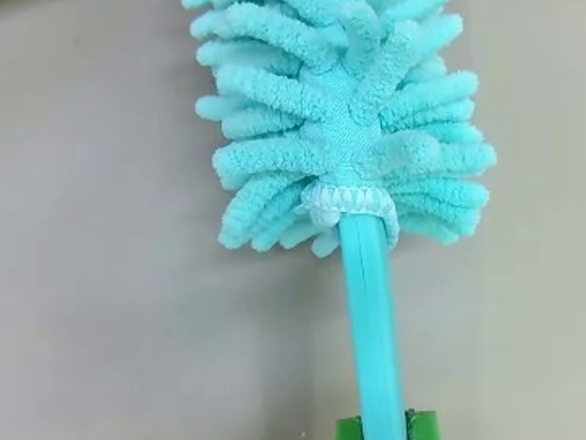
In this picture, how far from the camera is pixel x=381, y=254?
The z-distance from the camera to pixel x=381, y=254 is 12.6 centimetres.
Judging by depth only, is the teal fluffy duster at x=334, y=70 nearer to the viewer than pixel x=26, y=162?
Yes.
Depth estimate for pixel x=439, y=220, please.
The image puts pixel x=439, y=220 at a depth of 14.7 centimetres.
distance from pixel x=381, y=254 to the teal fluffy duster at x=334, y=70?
Pixel x=381, y=254 and the teal fluffy duster at x=334, y=70 sit about 4.3 centimetres from each other.
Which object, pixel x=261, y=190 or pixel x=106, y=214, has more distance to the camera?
Of pixel x=261, y=190 and pixel x=106, y=214, the one farther from the camera is pixel x=106, y=214.
